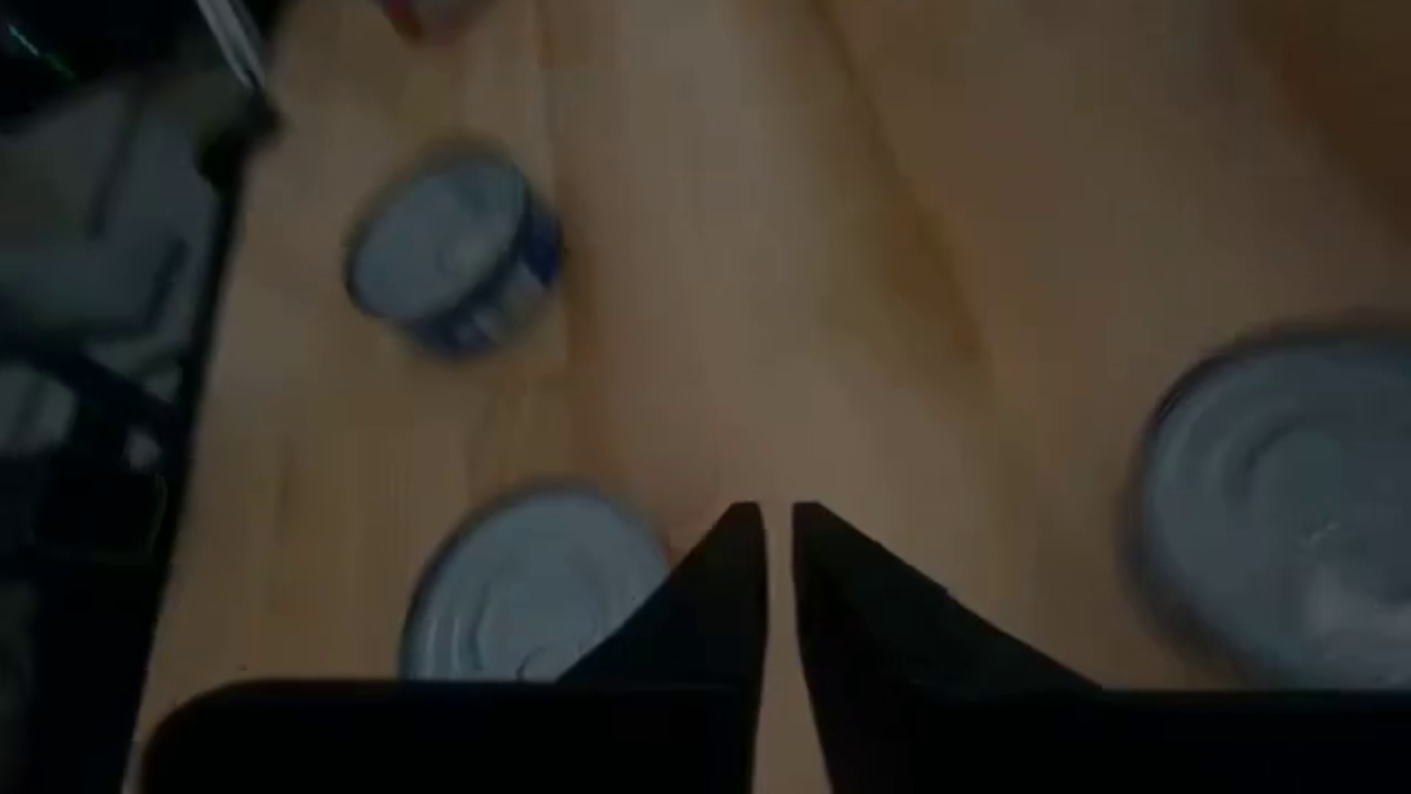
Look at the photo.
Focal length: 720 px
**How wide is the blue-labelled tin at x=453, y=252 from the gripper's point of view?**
7.3 cm

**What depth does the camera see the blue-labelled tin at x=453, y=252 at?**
27.5 cm

